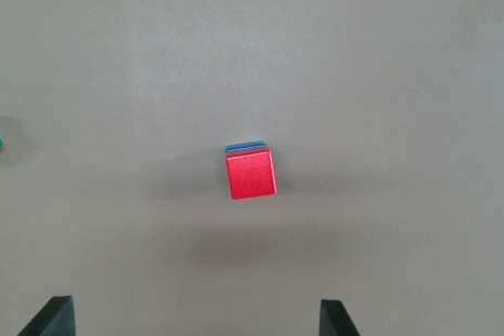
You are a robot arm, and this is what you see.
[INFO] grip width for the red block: 5.2cm
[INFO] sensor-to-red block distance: 46.5cm
